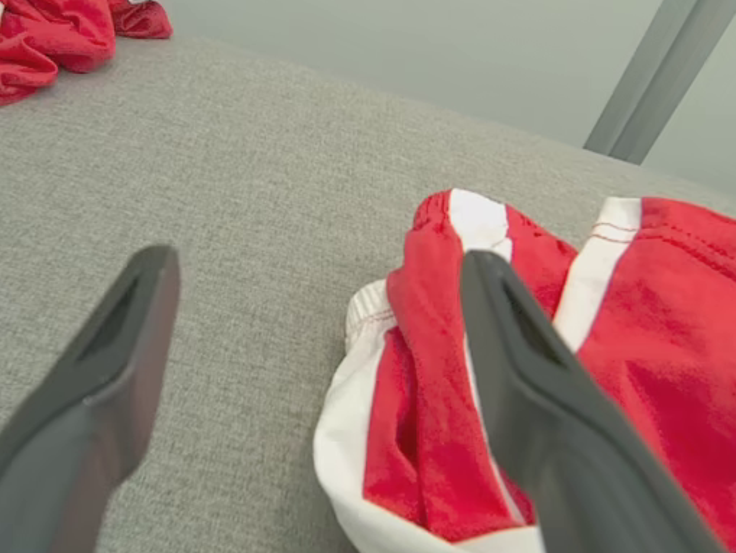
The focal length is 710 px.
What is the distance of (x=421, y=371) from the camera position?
0.196m

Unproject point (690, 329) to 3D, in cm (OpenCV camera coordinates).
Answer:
(8.9, 1.4, 20.6)

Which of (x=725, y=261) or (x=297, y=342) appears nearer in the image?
(x=725, y=261)

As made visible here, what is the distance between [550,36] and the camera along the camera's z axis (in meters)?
0.725

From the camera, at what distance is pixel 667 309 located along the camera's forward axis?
0.688 ft

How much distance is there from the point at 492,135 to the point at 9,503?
41.3cm

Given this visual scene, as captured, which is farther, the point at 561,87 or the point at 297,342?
the point at 561,87

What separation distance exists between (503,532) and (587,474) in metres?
0.100

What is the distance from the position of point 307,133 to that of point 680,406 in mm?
224

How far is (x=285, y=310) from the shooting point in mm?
253

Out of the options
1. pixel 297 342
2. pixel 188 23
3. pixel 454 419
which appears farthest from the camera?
pixel 188 23

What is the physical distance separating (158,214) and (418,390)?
13.5cm

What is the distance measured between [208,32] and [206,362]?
59.2cm

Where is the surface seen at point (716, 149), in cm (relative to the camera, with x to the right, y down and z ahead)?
(37.8, -14.0, 80.2)

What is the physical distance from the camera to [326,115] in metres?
0.391

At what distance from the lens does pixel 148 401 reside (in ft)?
0.285

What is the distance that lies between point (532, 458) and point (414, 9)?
0.693 meters

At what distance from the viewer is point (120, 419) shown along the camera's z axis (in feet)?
0.259

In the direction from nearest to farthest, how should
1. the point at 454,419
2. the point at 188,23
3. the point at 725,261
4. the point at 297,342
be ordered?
the point at 454,419
the point at 725,261
the point at 297,342
the point at 188,23

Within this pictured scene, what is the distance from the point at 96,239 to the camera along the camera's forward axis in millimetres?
251

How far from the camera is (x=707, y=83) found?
2.486 feet

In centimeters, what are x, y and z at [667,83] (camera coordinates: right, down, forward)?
(31.1, -20.3, 75.8)
